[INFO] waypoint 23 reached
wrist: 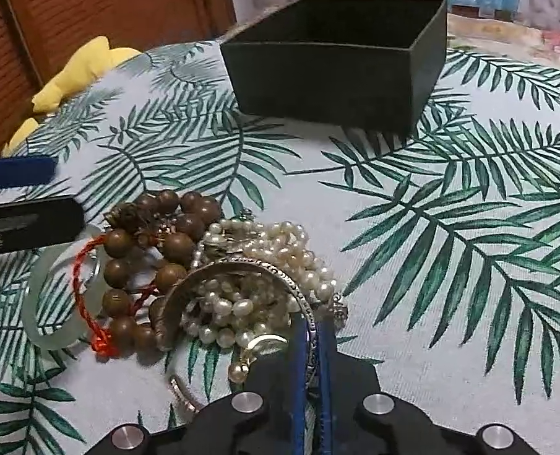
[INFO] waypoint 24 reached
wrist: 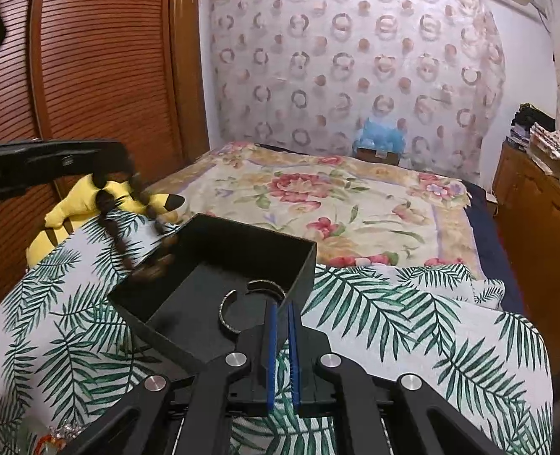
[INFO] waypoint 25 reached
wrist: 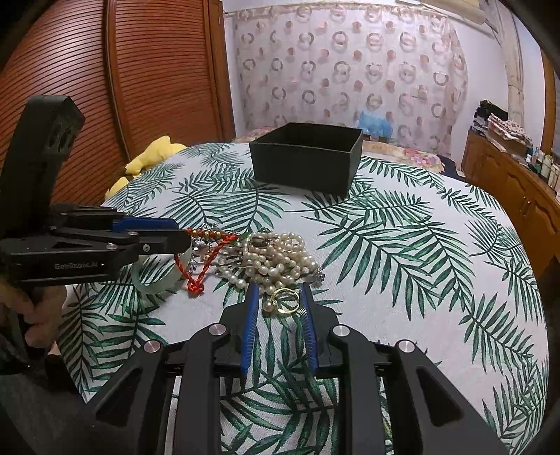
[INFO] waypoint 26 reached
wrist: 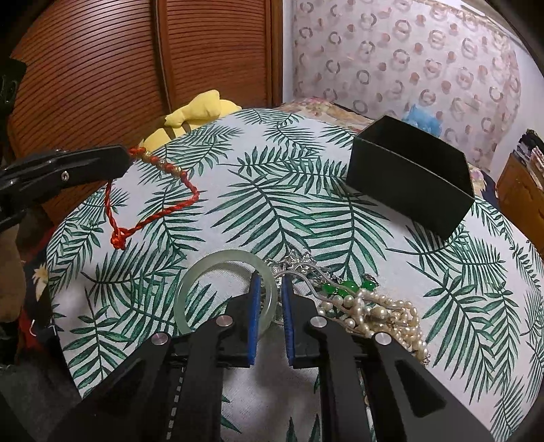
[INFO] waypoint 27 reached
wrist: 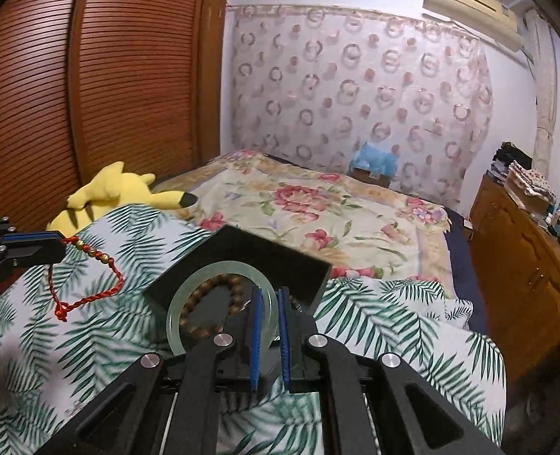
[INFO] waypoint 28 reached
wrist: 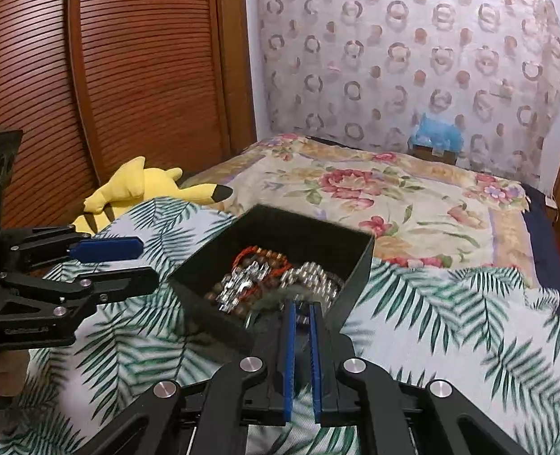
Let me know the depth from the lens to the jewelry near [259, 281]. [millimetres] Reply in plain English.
The camera is 255 millimeters from the jewelry near [259, 281].
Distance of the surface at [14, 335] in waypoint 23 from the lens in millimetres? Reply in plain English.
It's roughly 174 millimeters from the lens.
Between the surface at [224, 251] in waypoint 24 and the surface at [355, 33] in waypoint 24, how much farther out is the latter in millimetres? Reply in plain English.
The surface at [355, 33] in waypoint 24 is 1162 millimeters farther back.
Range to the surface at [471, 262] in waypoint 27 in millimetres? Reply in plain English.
783 millimeters.
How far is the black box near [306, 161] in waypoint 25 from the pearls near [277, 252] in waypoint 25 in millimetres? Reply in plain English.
129 millimeters
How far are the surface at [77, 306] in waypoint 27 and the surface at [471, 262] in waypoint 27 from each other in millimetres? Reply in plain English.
approx 1256 millimeters
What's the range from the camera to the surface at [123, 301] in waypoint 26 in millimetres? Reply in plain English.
The camera is 130 millimeters from the surface at [123, 301] in waypoint 26.
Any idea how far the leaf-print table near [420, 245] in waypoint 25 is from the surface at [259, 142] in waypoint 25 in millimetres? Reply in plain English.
Looks like 235 millimeters.
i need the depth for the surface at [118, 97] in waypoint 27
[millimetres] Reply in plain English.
Maybe 708 millimeters.
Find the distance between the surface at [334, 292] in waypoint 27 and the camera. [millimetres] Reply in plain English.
Roughly 262 millimeters from the viewpoint.
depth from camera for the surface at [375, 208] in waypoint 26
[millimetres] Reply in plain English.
About 187 millimeters from the camera.
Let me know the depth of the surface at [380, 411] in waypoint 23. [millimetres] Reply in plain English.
Somewhere near 73 millimeters.
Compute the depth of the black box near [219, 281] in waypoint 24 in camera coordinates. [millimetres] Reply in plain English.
Estimated at 253 millimeters.
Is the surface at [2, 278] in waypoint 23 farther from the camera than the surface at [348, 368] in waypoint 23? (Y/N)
Y
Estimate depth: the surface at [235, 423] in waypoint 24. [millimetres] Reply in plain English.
Its depth is about 140 millimeters.
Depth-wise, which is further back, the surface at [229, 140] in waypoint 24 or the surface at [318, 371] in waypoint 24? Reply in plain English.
The surface at [229, 140] in waypoint 24 lies farther out.
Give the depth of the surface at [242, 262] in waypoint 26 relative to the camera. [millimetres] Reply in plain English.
Close to 153 millimeters.
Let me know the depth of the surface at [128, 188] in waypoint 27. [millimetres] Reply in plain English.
I'd say 615 millimeters.
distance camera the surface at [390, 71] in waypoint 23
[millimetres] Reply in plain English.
About 188 millimeters from the camera.
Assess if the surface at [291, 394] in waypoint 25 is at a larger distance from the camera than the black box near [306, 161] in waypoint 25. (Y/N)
N
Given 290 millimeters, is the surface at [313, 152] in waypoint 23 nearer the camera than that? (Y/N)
Y
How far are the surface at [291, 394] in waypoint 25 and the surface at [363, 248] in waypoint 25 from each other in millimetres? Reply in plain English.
That's roughly 134 millimeters.
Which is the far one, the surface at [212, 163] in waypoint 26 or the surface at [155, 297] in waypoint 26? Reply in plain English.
Farther: the surface at [212, 163] in waypoint 26
